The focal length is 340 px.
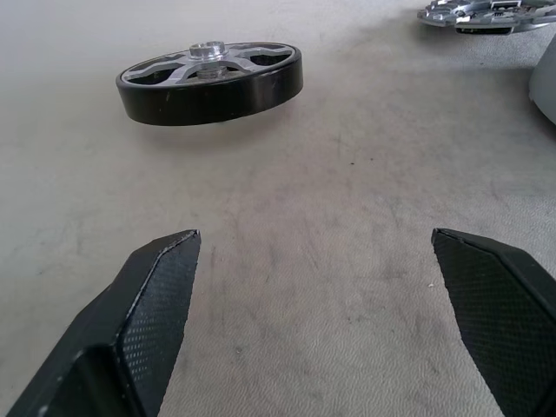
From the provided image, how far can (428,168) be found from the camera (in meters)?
0.143

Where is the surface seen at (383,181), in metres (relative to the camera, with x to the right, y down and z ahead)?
(0.042, -0.012, 0.138)

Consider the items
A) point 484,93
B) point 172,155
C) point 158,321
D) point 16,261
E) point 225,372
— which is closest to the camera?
point 158,321

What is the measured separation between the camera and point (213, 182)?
14.1 centimetres

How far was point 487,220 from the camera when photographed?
0.407 ft

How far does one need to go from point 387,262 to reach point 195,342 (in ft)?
0.216

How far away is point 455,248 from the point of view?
0.285 ft

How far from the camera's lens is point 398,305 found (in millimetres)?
104

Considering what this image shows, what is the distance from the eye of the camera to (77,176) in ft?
0.476

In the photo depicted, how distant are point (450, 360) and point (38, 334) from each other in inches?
4.75

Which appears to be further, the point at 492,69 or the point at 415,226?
the point at 492,69

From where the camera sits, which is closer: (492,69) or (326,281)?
(326,281)

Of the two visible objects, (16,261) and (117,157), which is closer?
(16,261)

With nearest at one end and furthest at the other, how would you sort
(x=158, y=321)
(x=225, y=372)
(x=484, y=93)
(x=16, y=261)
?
1. (x=158, y=321)
2. (x=225, y=372)
3. (x=16, y=261)
4. (x=484, y=93)

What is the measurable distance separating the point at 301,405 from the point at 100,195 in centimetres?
10.9

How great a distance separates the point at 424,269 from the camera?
112 mm

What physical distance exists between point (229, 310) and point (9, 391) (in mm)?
62

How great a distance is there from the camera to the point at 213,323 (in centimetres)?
10.2

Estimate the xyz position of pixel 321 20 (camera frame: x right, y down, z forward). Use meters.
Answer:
(0.029, -0.133, 0.235)

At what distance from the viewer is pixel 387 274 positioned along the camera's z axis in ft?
0.364

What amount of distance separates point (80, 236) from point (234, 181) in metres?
0.061

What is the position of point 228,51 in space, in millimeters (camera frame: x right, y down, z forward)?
(-24, -75, 159)
